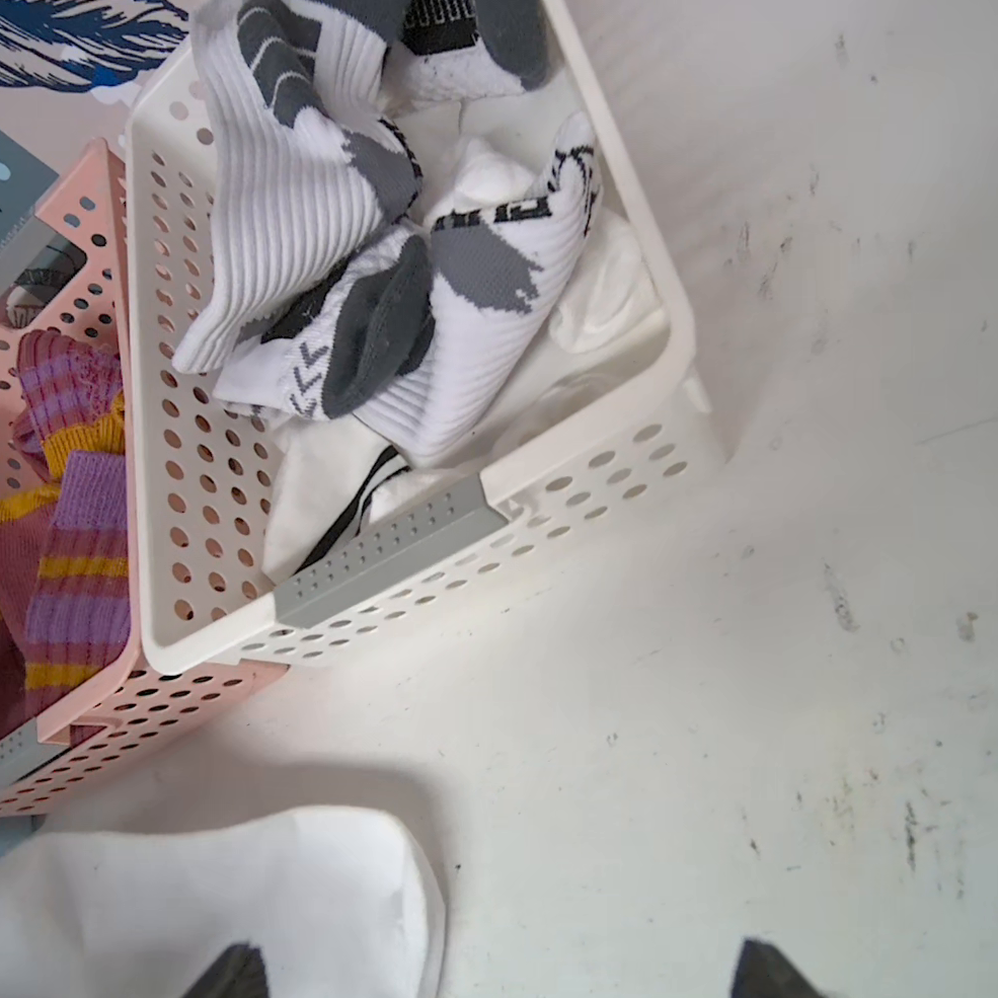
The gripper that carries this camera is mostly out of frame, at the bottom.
The distance from the camera to the white grey-marked sock at [502, 252] is 0.221 m.
The planar move that aligns the end effector with the white grey-marked sock at [502, 252] is 0.000 m right and 0.080 m up.
